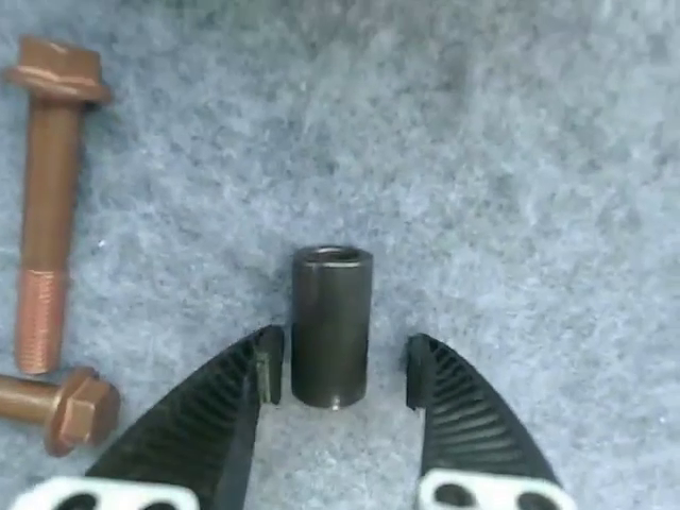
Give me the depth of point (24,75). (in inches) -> Roughly 3.9 inches from the viewpoint.
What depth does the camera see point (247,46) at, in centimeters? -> Roughly 11.3 centimeters from the viewpoint.
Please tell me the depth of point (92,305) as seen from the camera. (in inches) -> Around 5.0 inches.
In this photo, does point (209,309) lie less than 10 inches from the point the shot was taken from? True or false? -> True.
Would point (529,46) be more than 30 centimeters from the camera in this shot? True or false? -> False.
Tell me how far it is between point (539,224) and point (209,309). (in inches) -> Best guess: 3.5 inches.
